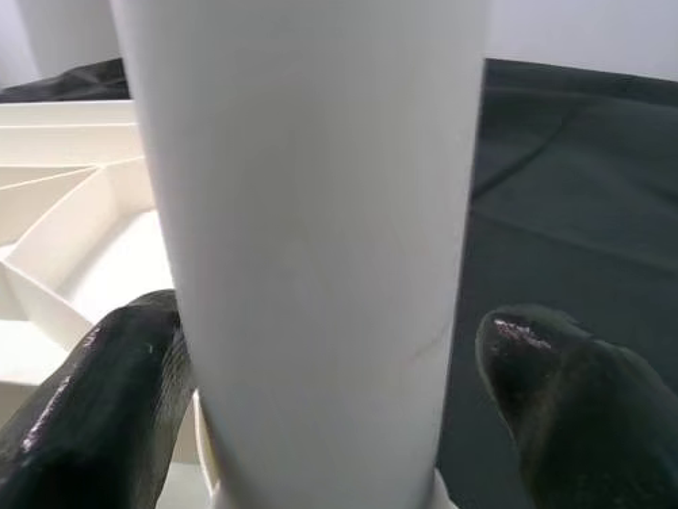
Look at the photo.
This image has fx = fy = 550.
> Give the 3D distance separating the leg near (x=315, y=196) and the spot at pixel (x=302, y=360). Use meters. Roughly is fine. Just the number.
0.02
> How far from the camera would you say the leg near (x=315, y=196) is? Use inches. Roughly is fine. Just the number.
2
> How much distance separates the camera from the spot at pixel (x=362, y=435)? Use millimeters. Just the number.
63
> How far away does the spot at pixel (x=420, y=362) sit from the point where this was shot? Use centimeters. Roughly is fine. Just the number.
6
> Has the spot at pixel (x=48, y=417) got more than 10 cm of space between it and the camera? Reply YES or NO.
NO
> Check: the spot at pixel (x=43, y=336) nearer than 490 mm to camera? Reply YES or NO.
YES
